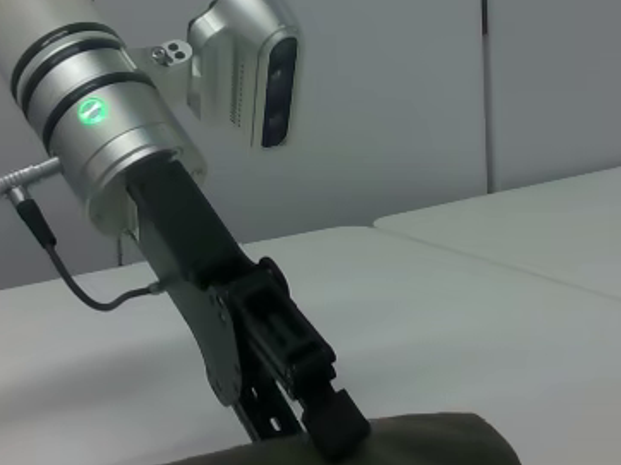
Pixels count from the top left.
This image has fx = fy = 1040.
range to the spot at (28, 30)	20 in
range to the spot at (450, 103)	43 in
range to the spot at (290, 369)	16 in
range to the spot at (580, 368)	24 in
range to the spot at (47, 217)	42 in
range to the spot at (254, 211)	43 in
